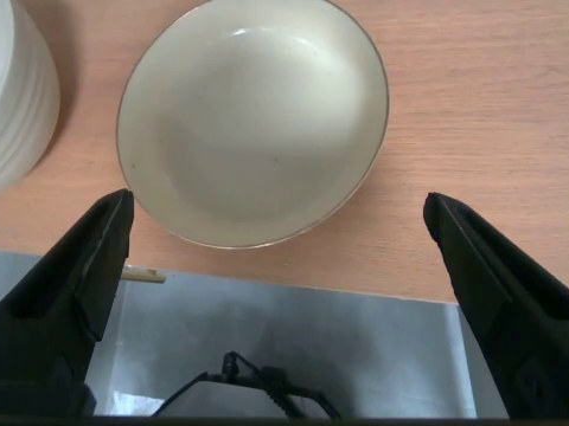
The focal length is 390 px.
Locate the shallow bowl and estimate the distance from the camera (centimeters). (255, 118), 26.4 cm
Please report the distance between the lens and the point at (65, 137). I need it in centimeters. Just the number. 29.0
